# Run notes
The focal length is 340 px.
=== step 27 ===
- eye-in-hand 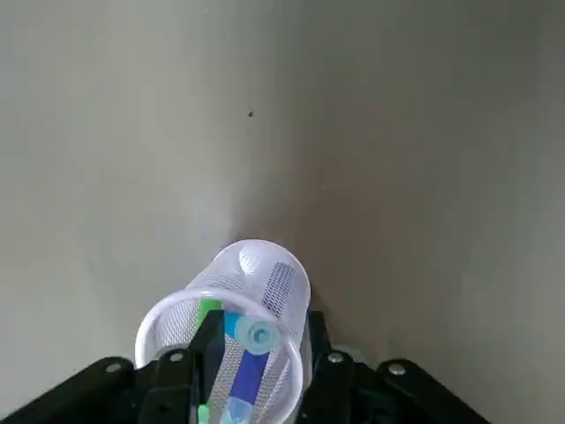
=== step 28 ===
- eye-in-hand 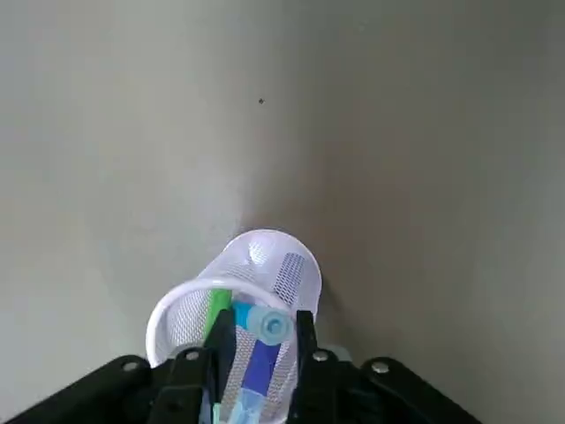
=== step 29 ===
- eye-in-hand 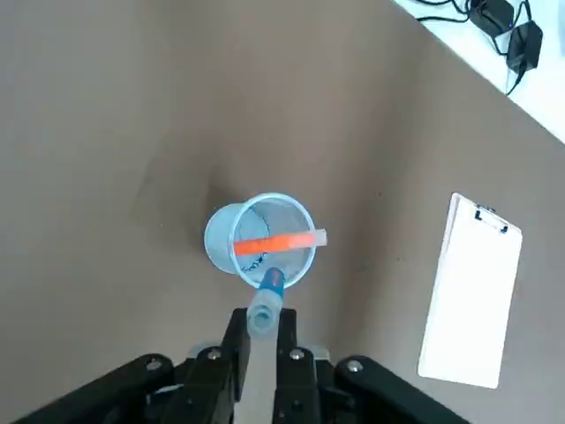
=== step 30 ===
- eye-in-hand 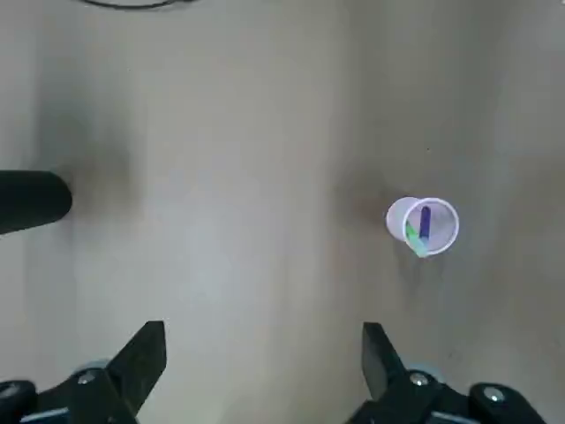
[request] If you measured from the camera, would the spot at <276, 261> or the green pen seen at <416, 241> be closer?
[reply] the green pen seen at <416, 241>
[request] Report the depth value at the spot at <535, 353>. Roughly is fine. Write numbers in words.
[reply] sixty-six centimetres
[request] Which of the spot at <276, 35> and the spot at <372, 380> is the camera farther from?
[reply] the spot at <276, 35>
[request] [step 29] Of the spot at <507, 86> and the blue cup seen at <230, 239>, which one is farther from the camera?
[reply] the spot at <507, 86>
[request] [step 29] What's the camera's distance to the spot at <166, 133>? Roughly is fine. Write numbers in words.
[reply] thirty-seven centimetres
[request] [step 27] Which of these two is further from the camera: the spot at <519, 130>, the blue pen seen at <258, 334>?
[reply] the spot at <519, 130>
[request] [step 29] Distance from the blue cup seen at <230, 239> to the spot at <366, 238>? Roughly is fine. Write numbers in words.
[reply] twenty-seven centimetres
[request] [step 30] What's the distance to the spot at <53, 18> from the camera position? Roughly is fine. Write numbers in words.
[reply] fifty-nine centimetres
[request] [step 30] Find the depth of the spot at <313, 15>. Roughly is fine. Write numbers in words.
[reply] fifty-nine centimetres
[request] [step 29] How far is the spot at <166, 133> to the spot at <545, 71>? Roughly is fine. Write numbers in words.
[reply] eighty-five centimetres
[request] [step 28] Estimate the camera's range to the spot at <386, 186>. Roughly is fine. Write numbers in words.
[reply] twenty-three centimetres
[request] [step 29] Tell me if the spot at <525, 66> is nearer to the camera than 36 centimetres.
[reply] no
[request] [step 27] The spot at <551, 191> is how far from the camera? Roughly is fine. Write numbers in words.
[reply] twenty-two centimetres
